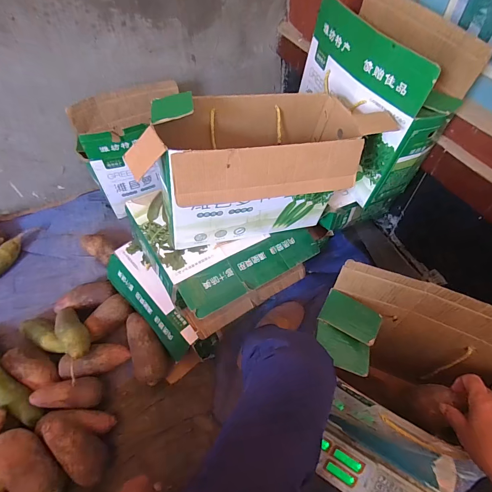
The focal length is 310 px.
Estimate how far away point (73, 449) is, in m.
0.62
